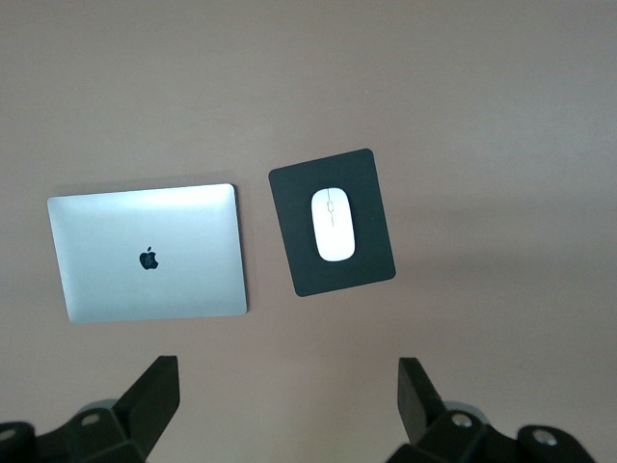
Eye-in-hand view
Confirm or deny: the mouse is wider than 2 cm. Write 1 for yes and 0 for no.

1

The laptop — how wide is it in reality (centimetres)? Roughly is fine.

It measures about 21 cm.

Which would measure longer end to end, the mouse or the laptop?

The laptop, by longest dimension.

